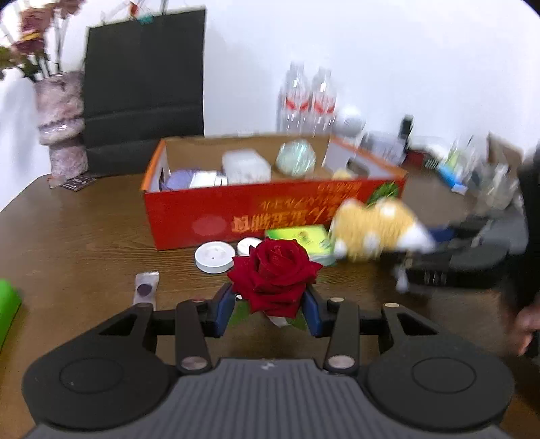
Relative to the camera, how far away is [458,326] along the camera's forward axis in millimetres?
180

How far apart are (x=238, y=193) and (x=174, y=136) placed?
0.928 feet

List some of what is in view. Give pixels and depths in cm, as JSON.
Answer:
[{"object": "black paper bag", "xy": [143, 88], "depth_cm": 37.6}, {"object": "white round disc", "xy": [214, 258], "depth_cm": 23.9}, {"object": "brown wooden table", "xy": [84, 243], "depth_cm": 25.3}]

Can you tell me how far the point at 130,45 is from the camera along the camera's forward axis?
324mm

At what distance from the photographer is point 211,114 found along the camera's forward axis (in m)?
0.538

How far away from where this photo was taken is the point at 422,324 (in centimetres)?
7.5

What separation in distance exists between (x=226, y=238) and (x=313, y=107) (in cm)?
41.3

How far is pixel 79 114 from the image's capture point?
1.215 feet

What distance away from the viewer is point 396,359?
2.21 inches

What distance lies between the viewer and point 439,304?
8.16 inches

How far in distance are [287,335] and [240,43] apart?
1.893 ft

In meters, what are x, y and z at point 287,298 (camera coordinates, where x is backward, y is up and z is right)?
(-0.124, -0.035, 0.009)

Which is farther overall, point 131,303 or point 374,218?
point 374,218

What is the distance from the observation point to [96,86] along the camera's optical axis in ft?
1.119

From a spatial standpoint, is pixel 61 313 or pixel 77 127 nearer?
pixel 61 313

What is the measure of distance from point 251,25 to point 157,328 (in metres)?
0.609

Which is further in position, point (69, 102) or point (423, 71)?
point (423, 71)

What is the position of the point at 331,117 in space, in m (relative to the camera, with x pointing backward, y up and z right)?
(-0.544, 0.263, 0.148)
